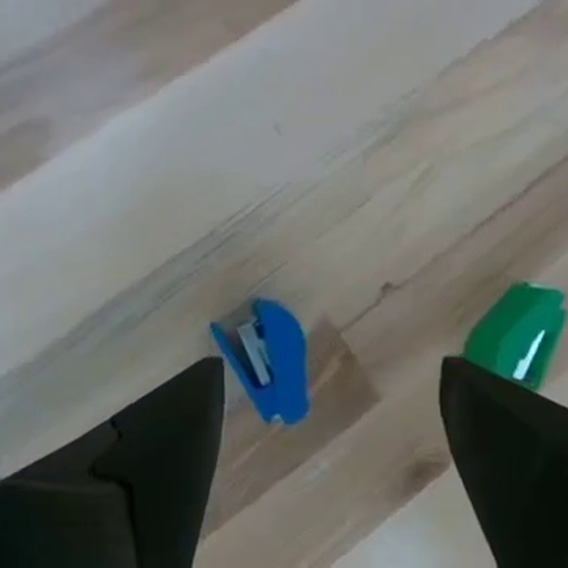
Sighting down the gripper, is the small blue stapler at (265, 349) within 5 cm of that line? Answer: yes
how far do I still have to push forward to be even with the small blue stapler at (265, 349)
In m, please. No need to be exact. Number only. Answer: 0.05
